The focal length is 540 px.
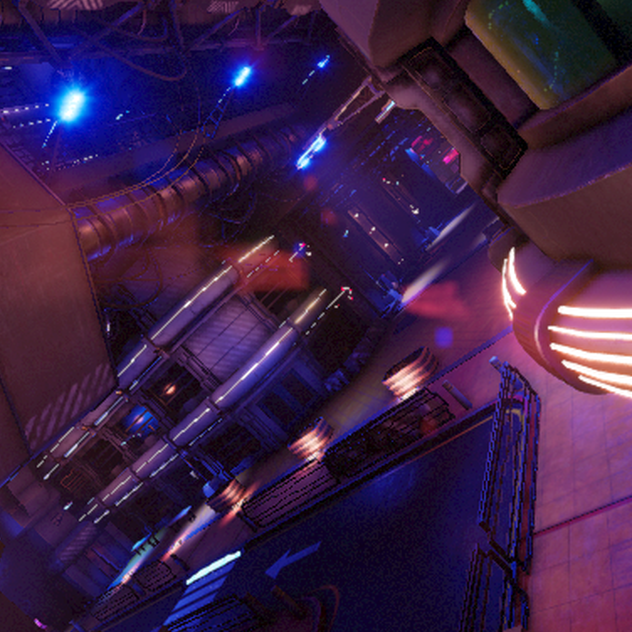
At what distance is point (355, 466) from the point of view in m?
18.8

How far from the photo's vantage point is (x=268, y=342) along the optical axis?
29.2 m

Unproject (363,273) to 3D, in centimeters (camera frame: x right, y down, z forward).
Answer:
(356, -313, 3810)

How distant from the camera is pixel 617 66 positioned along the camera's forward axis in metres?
3.10

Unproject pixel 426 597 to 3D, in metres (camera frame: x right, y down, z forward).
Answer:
(2.23, 5.55, 10.82)

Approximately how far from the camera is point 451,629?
9601 millimetres

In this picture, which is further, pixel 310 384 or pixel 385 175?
pixel 385 175

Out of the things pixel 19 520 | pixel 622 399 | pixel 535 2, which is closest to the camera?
pixel 535 2

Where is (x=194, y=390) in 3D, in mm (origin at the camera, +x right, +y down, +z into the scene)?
(-6739, 4151, 31477)

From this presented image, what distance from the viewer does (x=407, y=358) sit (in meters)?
21.1

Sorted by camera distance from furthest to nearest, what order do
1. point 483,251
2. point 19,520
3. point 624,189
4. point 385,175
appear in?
1. point 385,175
2. point 19,520
3. point 483,251
4. point 624,189

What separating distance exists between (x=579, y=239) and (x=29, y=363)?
1237 centimetres

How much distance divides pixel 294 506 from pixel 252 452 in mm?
11938

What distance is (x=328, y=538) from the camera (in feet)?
54.4

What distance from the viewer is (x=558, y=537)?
29.1 feet

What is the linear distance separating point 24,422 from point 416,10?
41.0 ft

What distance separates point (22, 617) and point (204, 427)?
753 inches

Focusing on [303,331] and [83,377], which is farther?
[303,331]

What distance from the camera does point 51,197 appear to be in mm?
12969

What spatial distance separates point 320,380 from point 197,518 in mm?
10767

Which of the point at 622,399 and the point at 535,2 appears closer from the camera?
the point at 535,2

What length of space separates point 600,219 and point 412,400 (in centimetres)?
1391

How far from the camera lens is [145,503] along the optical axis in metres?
38.8
